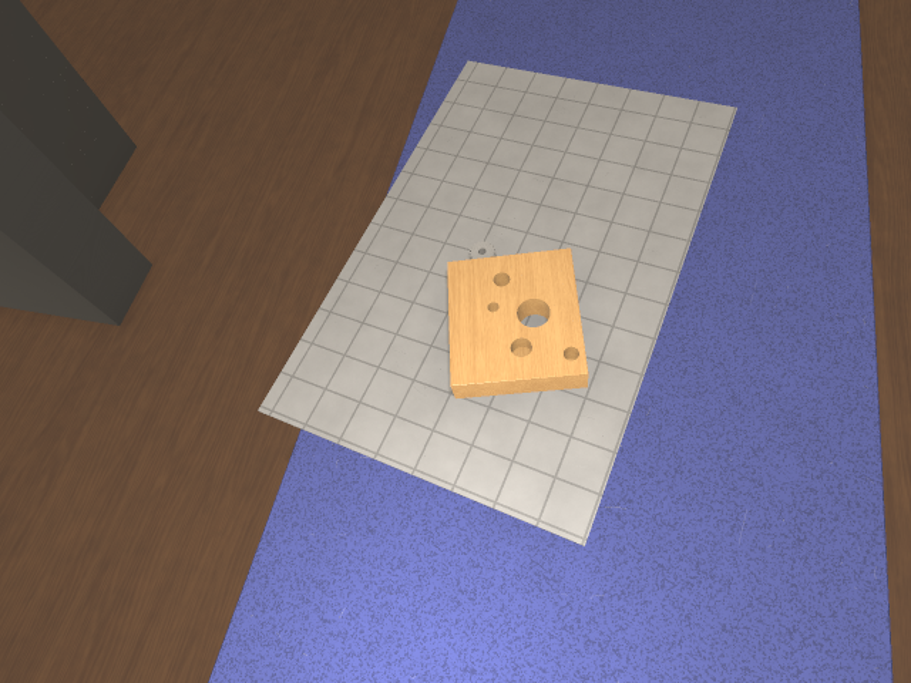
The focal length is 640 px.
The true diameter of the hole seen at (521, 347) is 2.6 cm.
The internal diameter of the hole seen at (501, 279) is 2.2 cm.
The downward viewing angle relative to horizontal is 61°.
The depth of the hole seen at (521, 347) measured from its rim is 2.4 cm.
